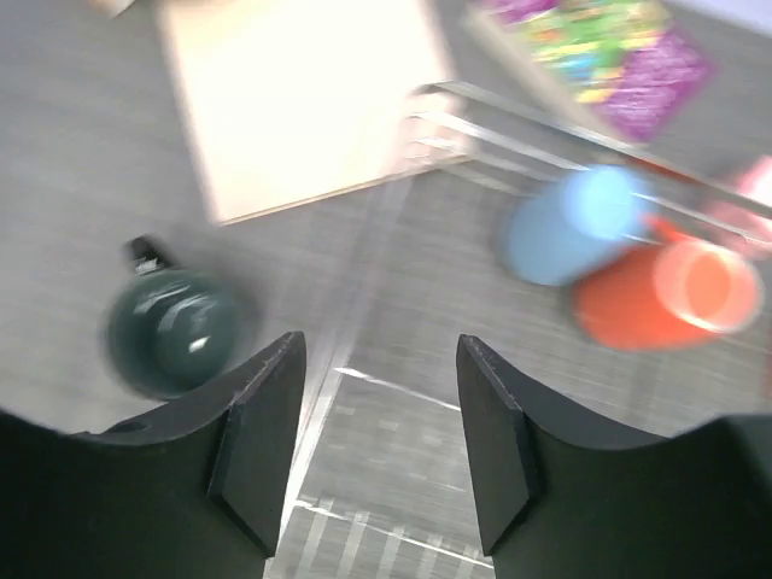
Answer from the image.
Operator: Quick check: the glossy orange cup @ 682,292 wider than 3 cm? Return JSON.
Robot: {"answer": true}
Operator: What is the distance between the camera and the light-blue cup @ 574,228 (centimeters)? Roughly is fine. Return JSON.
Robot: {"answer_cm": 30}
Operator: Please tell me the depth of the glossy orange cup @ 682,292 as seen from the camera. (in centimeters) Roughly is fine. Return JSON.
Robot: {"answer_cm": 30}
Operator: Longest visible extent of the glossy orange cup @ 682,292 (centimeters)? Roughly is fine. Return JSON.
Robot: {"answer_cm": 11}
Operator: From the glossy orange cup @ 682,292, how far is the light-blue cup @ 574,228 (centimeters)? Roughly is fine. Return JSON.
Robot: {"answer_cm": 8}
